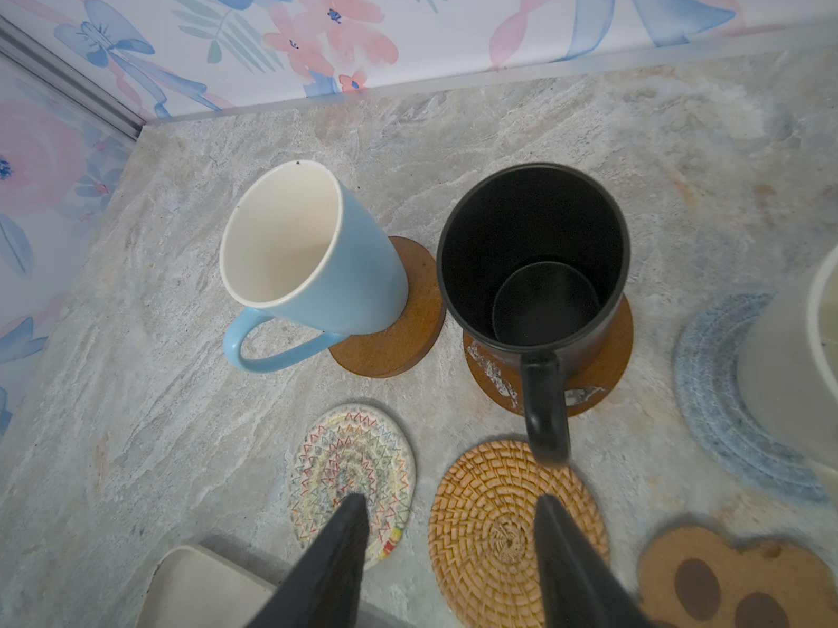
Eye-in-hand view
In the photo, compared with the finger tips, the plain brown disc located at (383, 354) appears higher.
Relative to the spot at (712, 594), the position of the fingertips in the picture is higher.
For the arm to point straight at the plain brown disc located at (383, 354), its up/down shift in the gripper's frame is 6.2 centimeters down.
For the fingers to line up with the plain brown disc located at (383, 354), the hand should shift 4.7 centimeters to the left.
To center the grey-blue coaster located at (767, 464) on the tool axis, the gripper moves 16.5 centimeters to the right and 6.0 centimeters down.
